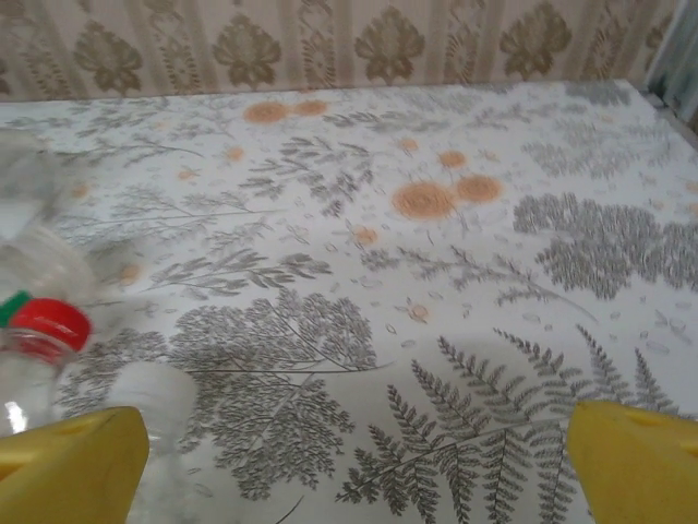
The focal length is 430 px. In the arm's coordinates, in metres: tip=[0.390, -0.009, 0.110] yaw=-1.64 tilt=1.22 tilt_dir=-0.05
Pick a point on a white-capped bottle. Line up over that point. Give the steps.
White-capped bottle: pixel (147, 394)
Going straight down, the gripper lands: below the image
Gap right in the image ≈ -0.081 m
Gap up in the image ≈ 0.038 m
Image right, in the arm's axes = (cos(yaw), sin(yaw)) = (cos(-1.64), sin(-1.64)) = (-0.069, -0.998)
Image up, in the arm's axes = (-sin(yaw), cos(yaw)) = (0.998, -0.069)
Move = gap right × image right + gap up × image up = -0.081 × (-0.069, -0.998) + 0.038 × (0.998, -0.069) = (0.044, 0.078) m
New position = tip + move = (0.390, -0.009) + (0.044, 0.078) = (0.434, 0.069) m
Distance to move = √(0.044² + 0.078²) = 0.090 m
Lined up before the move (within 0.02 m)? 0.090 ≥ 0.02, so no
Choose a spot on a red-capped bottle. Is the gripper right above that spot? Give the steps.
Red-capped bottle: pixel (46, 325)
Going straight down, the gripper lands: below the image
Gap right in the image ≈ -0.134 m
Gap up in the image ≈ 0.069 m
Image right, in the arm's axes = (cos(yaw), sin(yaw)) = (cos(-1.64), sin(-1.64)) = (-0.069, -0.998)
Image up, in the arm's axes = (-sin(yaw), cos(yaw)) = (0.998, -0.069)
Move = gap right × image right + gap up × image up = -0.134 × (-0.069, -0.998) + 0.069 × (0.998, -0.069) = (0.078, 0.129) m
New position = tip + move = (0.390, -0.009) + (0.078, 0.129) = (0.468, 0.120) m
Distance to move = √(0.078² + 0.129²) = 0.151 m
Lined up (within 0.02 m)? 0.151 ≥ 0.02, so no
